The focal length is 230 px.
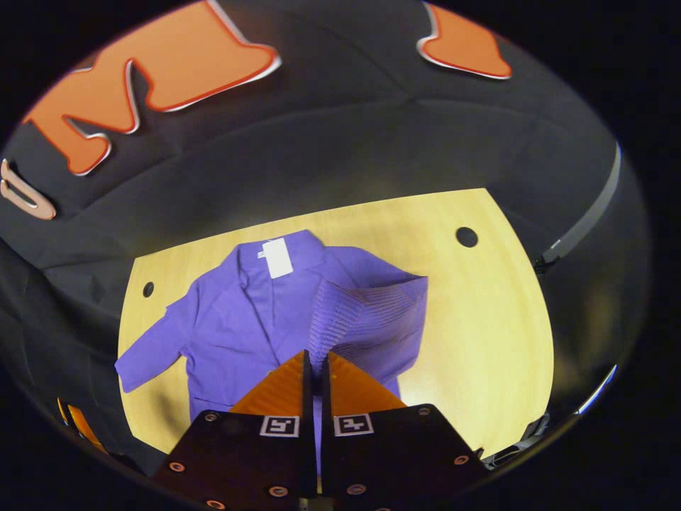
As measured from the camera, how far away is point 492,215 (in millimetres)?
454

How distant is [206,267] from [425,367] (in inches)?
21.20

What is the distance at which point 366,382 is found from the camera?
0.10m

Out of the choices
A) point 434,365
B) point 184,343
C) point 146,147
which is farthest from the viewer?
point 184,343

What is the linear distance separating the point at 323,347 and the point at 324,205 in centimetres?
40.6

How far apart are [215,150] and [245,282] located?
304 millimetres

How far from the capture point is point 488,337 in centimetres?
31.9

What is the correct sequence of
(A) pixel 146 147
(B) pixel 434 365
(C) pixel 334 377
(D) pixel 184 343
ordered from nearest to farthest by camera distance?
1. (C) pixel 334 377
2. (A) pixel 146 147
3. (B) pixel 434 365
4. (D) pixel 184 343

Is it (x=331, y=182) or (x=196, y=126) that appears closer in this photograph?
(x=196, y=126)

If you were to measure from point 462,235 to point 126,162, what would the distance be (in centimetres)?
62.3

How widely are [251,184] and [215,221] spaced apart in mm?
169

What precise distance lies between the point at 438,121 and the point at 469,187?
289 millimetres

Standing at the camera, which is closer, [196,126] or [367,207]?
[196,126]

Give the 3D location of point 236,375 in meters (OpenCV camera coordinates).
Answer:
(-0.177, 0.244, 0.323)

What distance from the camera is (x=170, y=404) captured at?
296 millimetres

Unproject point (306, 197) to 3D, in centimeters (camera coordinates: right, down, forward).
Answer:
(-6.7, -13.2, 44.3)

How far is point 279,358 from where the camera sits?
34.4 cm

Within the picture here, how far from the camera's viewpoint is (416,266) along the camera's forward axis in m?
0.42

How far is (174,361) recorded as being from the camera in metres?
0.36

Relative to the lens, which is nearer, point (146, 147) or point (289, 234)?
point (146, 147)

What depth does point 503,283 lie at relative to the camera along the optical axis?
369 mm

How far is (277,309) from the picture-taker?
40.1 cm

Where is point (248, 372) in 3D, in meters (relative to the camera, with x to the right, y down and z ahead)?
(-0.154, 0.233, 0.328)
